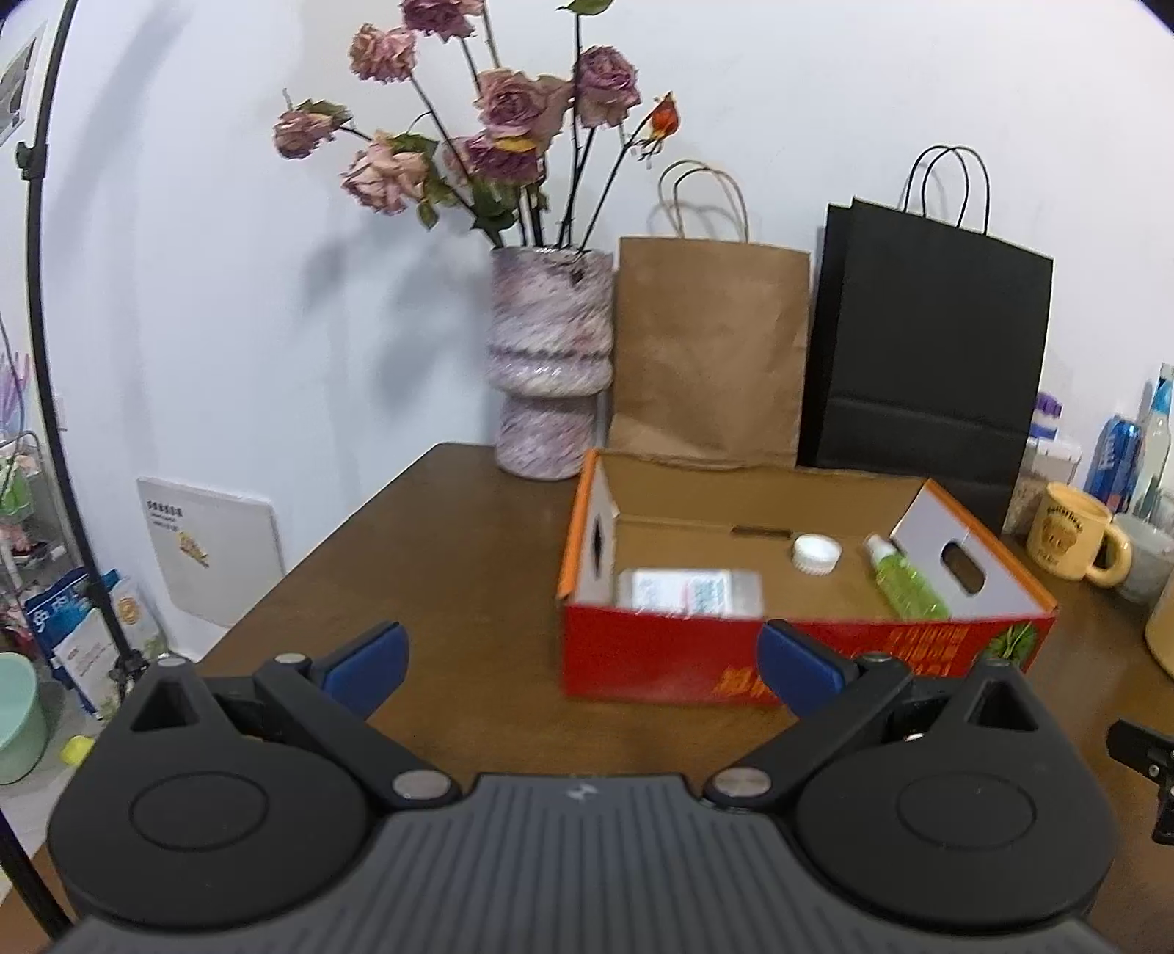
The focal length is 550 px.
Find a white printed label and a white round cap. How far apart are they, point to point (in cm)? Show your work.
White printed label: pixel (687, 593), depth ≈ 29.5 cm
White round cap: pixel (815, 552), depth ≈ 42.3 cm
Difference across the image ≈ 13.4 cm
Depth difference = 42.3 − 29.5 = 12.8 cm
Total distance = √(difference across the image² + depth difference²) = √(13.4² + 12.8²) = 18.5 cm
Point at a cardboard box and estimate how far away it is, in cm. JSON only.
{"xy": [661, 661], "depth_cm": 27.2}
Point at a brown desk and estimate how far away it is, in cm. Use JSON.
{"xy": [441, 588], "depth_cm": 38.4}
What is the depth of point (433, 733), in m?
0.260
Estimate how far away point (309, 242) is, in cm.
62.0
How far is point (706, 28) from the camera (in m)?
0.437
